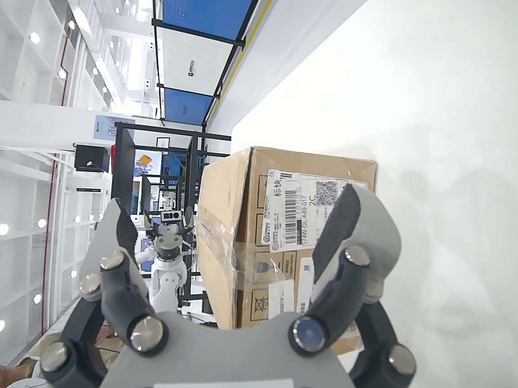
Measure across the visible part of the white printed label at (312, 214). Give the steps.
True size ~ 7.4 cm
Edges: (308, 248), (318, 176)
Size in pixels = sqrt((318 - 308)**2 + (248 - 176)**2) = 73 px
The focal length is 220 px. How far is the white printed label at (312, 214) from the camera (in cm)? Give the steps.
Distance from the camera = focal length * true size / size in pixels = 220 * 7.4 / 73 = 22.3 cm
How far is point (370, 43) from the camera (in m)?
0.274
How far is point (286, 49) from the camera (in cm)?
162.8
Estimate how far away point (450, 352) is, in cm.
17.4
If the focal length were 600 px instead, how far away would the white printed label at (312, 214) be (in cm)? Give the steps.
Distance from the camera = focal length * true size / size in pixels = 600 * 7.4 / 73 = 60.8 cm
